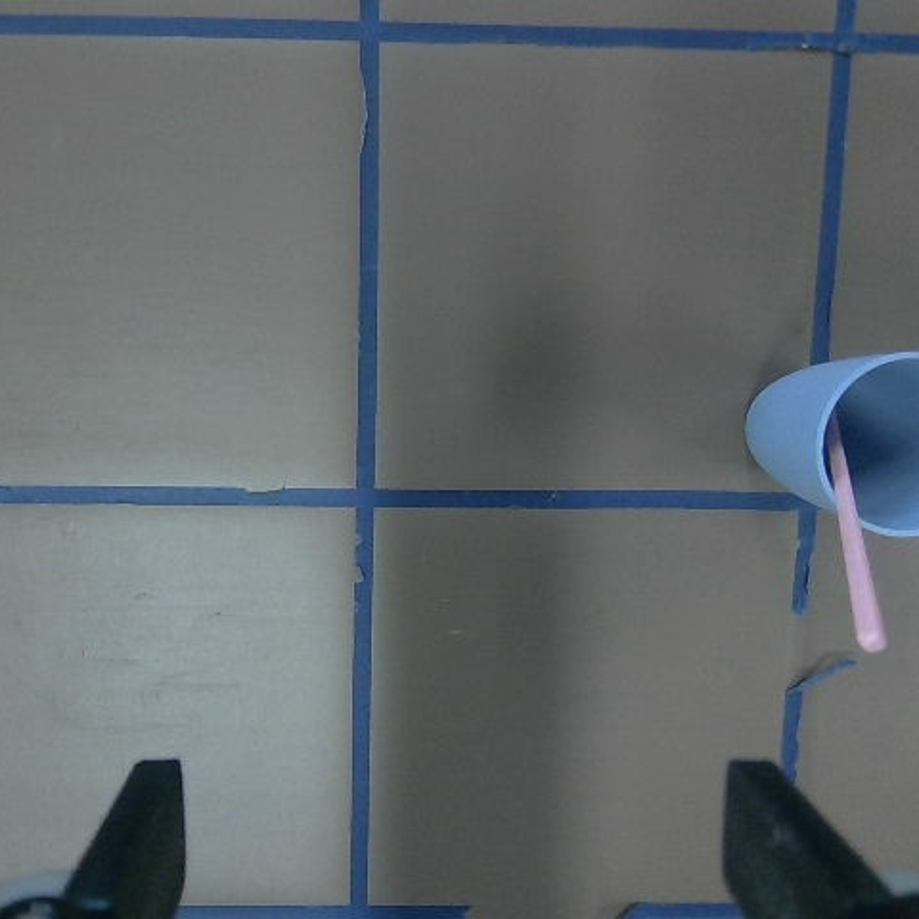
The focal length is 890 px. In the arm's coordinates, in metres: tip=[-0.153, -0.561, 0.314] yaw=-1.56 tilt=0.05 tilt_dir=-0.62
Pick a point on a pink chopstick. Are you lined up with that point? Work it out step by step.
Pink chopstick: at (868, 623)
Going straight down, the gripper lands at: (388, 526)
Gap right in the picture ≈ 0.192 m
Gap up in the picture ≈ -0.026 m
Picture right, in the arm's axes = (cos(yaw), sin(yaw)) = (cos(-1.56), sin(-1.56)) = (0.011, -1.000)
Picture up, in the arm's axes = (-sin(yaw), cos(yaw)) = (1.000, 0.011)
Move = gap right · picture right + gap up · picture up = 0.192 · (0.011, -1.000) + (-0.026) · (1.000, 0.011) = (-0.024, -0.192) m
New position = tip + move = (-0.153, -0.561) + (-0.024, -0.192) = (-0.177, -0.753) m
Length of the move = √((-0.024)² + (-0.192)²) = 0.193 m
Lined up (within 0.02 m)? 0.193 ≥ 0.02, so no
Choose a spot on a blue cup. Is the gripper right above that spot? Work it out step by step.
Blue cup: at (912, 406)
Going straight down, the gripper lands at: (388, 526)
Gap right in the picture ≈ 0.252 m
Gap up in the picture ≈ 0.060 m
Picture right, in the arm's axes = (cos(yaw), sin(yaw)) = (cos(-1.56), sin(-1.56)) = (0.011, -1.000)
Picture up, in the arm's axes = (-sin(yaw), cos(yaw)) = (1.000, 0.011)
Move = gap right · picture right + gap up · picture up = 0.252 · (0.011, -1.000) + 0.060 · (1.000, 0.011) = (0.063, -0.251) m
New position = tip + move = (-0.153, -0.561) + (0.063, -0.251) = (-0.090, -0.812) m
Length of the move = √(0.063² + (-0.251)²) = 0.259 m
Lined up (within 0.02 m)? 0.259 ≥ 0.02, so no
